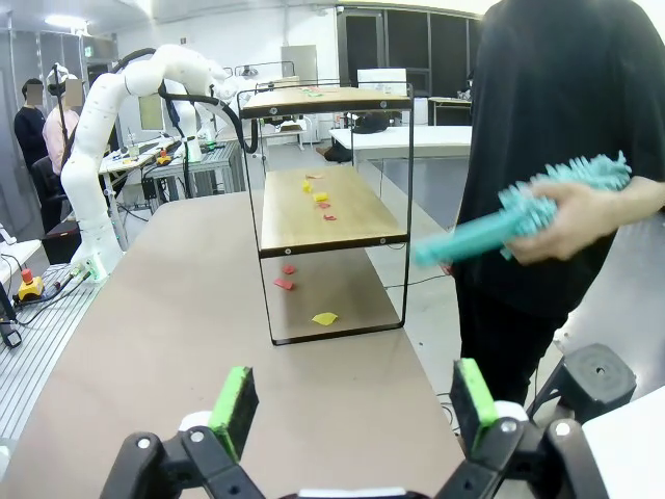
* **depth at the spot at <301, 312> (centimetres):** 61.9
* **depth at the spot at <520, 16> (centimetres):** 46.6
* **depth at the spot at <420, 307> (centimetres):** 168.4
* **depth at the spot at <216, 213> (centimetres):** 111.8
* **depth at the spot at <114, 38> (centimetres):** 403.7
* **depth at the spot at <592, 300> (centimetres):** 175.8
